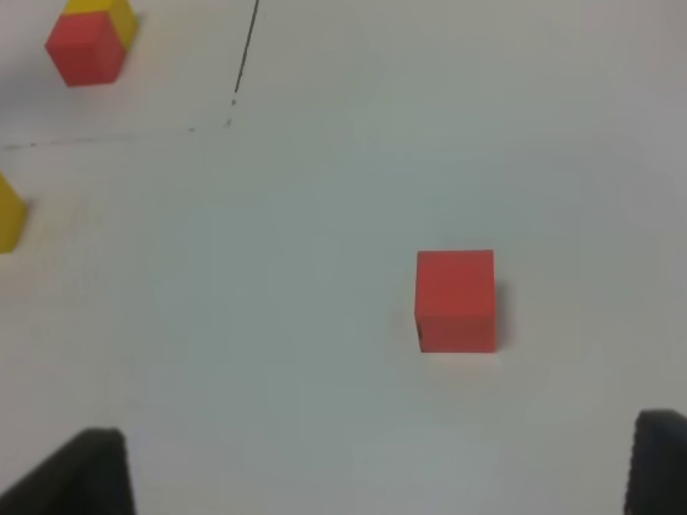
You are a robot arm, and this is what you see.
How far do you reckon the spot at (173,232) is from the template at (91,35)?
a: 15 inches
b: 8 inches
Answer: b
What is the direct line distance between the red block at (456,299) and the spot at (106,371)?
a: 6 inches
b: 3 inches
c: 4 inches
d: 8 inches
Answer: d
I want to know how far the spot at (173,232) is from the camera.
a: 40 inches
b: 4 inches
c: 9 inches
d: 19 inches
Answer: d
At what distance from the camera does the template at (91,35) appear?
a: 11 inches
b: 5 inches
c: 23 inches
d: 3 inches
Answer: c
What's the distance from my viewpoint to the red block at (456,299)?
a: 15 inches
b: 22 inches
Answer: a
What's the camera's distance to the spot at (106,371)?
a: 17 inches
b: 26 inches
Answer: a
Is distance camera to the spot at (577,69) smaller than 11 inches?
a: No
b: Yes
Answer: a
